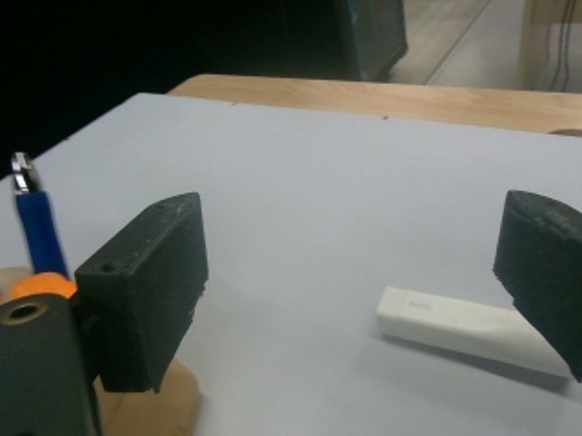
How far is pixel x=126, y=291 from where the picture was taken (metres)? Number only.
0.065
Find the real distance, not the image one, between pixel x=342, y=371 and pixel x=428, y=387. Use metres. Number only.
0.042
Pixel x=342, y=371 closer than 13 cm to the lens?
nope
